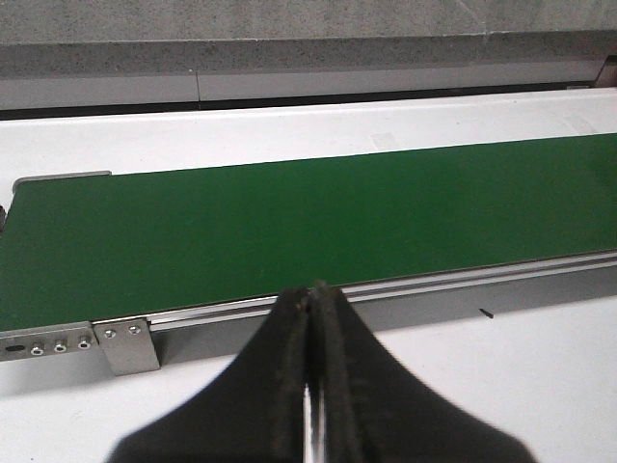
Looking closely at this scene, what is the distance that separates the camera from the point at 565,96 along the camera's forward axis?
0.698 m

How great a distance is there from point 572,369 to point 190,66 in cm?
50.1

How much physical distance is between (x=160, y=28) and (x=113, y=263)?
1.071 feet

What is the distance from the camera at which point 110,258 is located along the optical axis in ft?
1.155

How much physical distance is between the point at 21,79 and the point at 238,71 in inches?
9.71

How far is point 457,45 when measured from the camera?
0.611 meters

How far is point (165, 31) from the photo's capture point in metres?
0.552

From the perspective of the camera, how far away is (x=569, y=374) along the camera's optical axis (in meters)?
0.381

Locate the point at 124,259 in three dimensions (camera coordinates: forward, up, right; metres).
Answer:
(0.352, -0.037, -0.136)

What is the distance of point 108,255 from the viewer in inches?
13.95

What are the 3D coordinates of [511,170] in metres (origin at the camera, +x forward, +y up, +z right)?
(0.455, 0.038, 0.194)

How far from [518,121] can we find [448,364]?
39.6 centimetres

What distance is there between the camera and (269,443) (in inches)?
2.31

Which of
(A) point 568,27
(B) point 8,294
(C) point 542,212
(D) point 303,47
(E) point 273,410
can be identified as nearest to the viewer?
(E) point 273,410

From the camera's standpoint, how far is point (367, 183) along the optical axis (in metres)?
0.430

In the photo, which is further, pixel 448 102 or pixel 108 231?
pixel 448 102

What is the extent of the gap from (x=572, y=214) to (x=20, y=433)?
460mm

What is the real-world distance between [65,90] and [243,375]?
1.948 feet

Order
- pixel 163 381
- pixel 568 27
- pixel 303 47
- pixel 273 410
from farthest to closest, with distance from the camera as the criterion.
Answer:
pixel 568 27, pixel 303 47, pixel 163 381, pixel 273 410

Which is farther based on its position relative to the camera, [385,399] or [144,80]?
[144,80]

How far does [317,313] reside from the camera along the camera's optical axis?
0.107m

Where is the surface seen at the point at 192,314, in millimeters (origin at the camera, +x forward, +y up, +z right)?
(329, -73, -81)
